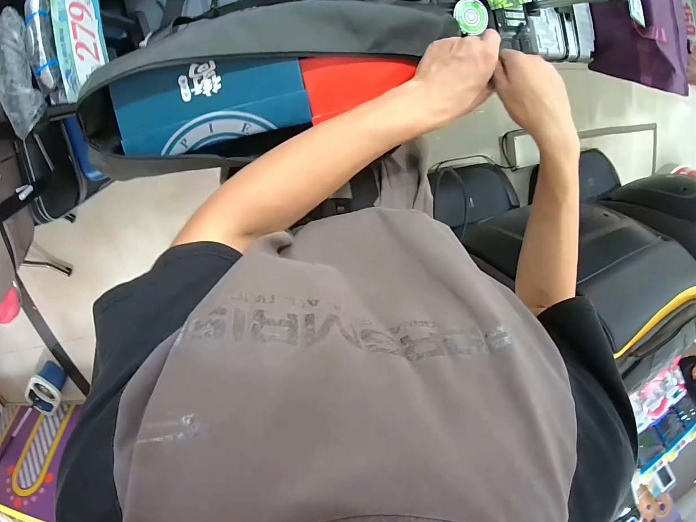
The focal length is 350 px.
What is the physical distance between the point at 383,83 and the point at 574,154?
0.24m

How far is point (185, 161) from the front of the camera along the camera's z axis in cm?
37.1

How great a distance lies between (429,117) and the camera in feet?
1.03

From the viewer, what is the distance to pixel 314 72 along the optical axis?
14.23 inches

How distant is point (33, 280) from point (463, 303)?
2.36 m

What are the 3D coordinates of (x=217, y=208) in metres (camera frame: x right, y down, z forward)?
(-0.106, -0.042, 0.266)

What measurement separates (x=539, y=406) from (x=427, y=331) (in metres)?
0.09

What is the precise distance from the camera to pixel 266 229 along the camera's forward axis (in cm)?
30.2

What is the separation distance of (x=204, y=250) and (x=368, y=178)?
0.23m

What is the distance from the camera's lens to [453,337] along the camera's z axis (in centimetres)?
22.2

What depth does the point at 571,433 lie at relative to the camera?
172 millimetres

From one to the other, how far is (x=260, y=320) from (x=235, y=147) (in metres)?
0.27

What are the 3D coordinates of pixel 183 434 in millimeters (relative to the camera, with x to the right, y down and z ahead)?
(-78, 85, 139)

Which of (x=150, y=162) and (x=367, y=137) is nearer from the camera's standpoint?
(x=367, y=137)

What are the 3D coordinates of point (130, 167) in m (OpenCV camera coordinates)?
(-0.268, -0.115, 0.356)

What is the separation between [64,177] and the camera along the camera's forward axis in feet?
2.24

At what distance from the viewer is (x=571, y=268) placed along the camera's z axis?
0.35 metres

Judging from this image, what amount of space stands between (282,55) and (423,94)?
6.33 inches

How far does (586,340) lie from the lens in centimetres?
26.7
